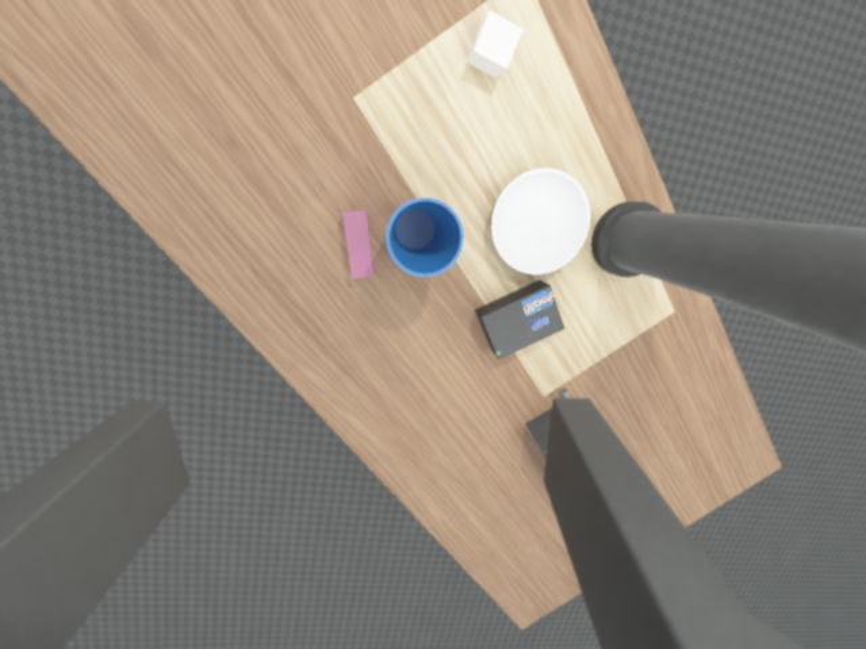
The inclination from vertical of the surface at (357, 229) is 90 deg.
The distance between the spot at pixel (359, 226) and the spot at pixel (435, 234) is 8.4 cm.
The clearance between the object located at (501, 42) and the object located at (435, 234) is 14.6 cm.
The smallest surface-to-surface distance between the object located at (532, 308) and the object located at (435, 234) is 9.3 cm.
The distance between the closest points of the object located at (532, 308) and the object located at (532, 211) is 1.3 cm.
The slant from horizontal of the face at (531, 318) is 0 deg.
